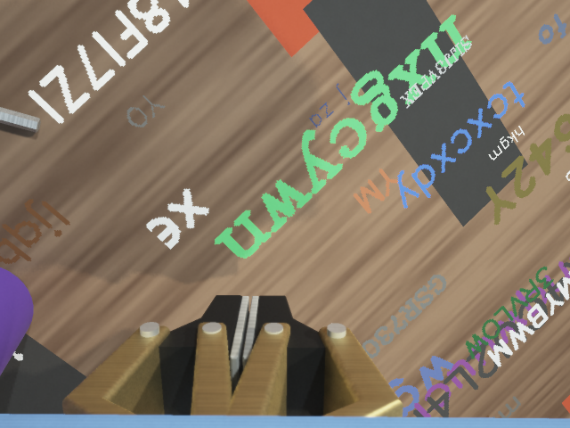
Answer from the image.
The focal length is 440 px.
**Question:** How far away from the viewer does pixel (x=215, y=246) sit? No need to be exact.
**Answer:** 16 cm.

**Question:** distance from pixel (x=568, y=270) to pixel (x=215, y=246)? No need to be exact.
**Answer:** 17 cm or so.

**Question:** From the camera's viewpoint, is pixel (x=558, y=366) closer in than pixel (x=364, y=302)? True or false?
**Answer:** False.

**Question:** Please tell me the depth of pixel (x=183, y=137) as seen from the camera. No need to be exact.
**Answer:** Its depth is about 15 cm.

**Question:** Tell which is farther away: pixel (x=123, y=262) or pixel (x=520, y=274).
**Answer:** Pixel (x=520, y=274), it's more distant.

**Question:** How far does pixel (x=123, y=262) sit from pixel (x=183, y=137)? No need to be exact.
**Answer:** The distance is about 5 cm.

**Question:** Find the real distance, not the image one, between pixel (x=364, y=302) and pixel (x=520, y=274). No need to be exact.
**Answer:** It comes to 8 cm.

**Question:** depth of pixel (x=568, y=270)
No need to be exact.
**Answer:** 21 cm.

